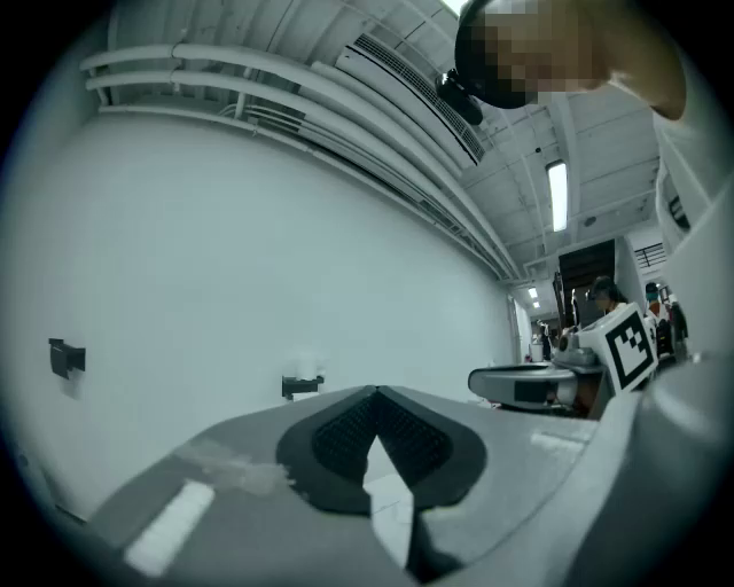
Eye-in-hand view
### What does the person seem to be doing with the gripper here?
Possibly moving it near a white wall with black holders

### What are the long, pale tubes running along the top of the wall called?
Pipes

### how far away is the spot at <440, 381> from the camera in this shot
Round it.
Roughly 4 feet

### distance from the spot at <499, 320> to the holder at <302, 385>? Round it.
Roughly 11 feet

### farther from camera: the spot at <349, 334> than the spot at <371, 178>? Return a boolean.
False

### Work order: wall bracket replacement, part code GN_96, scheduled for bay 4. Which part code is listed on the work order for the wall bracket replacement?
GN_96

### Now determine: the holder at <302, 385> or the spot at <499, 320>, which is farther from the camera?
The spot at <499, 320>

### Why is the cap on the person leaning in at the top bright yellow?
It isn't yellow; it's black.

